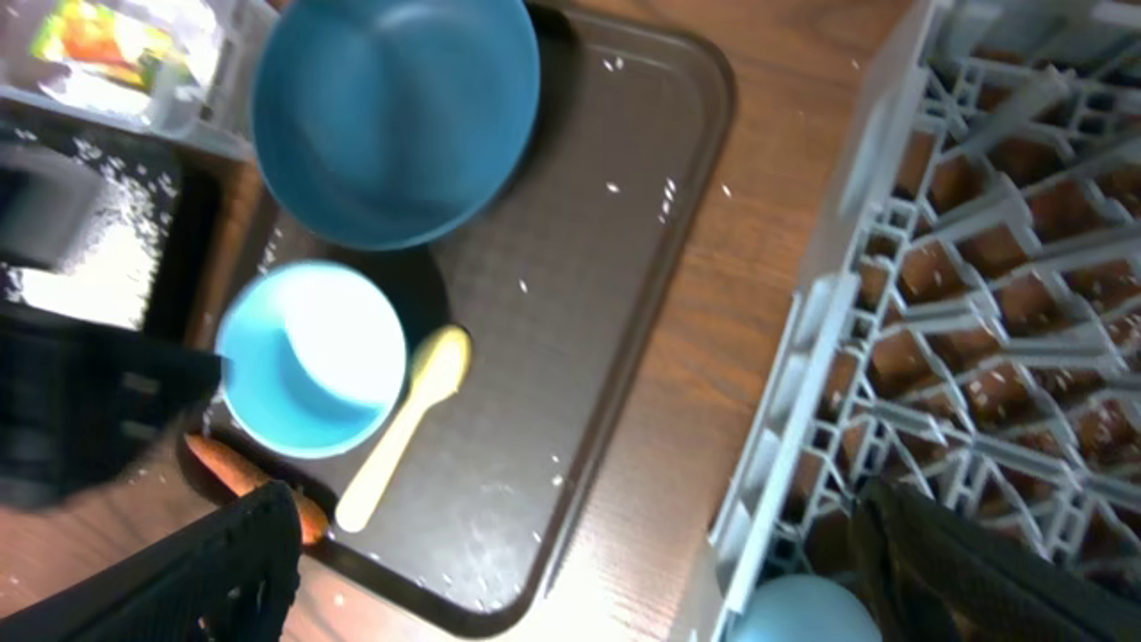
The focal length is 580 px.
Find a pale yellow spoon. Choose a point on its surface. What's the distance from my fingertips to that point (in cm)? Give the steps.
Where the fingertips would meet: at (563, 530), depth ~ 9.5 cm
Pale yellow spoon: at (441, 359), depth ~ 38.8 cm
Ahead = object depth - fingertip depth = 38.8 - 9.5 = 29.3 cm
Right of the fingertips ~ -8.3 cm
Down from the fingertips ~ -0.7 cm
Total distance = sqrt(ahead**2 + right**2 + down**2) = sqrt(29.3**2 + (-8.3)**2 + (-0.7)**2) = 30.5 cm
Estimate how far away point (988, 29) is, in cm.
29.8
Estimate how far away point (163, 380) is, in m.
0.246
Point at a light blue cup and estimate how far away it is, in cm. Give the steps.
Location: (311, 346)
Opposite edges: (268, 273), (354, 445)
Size in the image = sqrt((354 - 268)**2 + (445 - 273)**2) = 192 px
True size ~ 12.8 cm
Depth = focal length * true size / size in the image = 580 * 12.8 / 192 = 38.7 cm
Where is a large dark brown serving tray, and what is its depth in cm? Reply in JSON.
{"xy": [544, 277], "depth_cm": 38.2}
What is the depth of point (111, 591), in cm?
6.1
